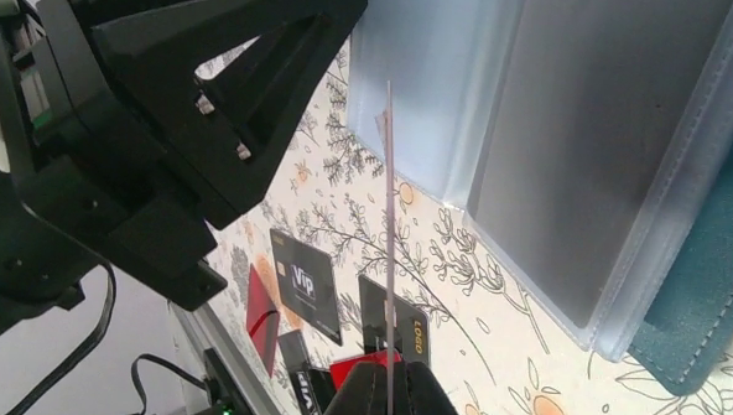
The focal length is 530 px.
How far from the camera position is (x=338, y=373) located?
0.30m

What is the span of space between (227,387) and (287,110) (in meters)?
0.42

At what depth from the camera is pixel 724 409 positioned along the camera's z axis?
0.12m

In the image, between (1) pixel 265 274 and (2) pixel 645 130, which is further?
(1) pixel 265 274

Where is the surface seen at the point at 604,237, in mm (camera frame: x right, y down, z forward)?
(51, 6, 111)

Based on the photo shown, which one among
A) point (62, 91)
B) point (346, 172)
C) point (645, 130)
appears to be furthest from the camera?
point (346, 172)

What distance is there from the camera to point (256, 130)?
6.87 inches

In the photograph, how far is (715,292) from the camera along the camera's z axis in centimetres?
10.2

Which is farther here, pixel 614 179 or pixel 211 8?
pixel 211 8

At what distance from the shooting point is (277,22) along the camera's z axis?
6.10 inches

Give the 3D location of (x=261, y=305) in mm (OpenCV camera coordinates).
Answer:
(-79, 74, 409)

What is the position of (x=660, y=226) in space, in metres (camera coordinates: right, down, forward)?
(0.056, 0.004, 0.099)

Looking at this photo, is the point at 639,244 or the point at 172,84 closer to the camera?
the point at 639,244

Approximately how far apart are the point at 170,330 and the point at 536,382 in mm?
725

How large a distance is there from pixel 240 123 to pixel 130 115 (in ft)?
0.19

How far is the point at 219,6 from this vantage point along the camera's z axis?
144 millimetres

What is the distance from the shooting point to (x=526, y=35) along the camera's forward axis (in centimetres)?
12.5

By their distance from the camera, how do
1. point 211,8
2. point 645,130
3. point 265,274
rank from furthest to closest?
point 265,274 > point 211,8 > point 645,130

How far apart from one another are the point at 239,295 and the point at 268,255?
103 millimetres

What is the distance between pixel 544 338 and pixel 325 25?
0.12m

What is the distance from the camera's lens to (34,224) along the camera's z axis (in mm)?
144

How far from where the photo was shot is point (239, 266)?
436 mm

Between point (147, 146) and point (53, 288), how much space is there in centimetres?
6.6
